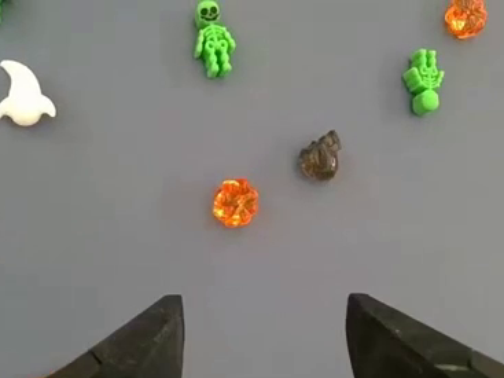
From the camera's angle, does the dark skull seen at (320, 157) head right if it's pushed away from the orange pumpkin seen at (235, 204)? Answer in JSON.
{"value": "yes"}
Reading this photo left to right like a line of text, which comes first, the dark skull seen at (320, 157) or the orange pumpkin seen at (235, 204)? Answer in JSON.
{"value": "the orange pumpkin"}
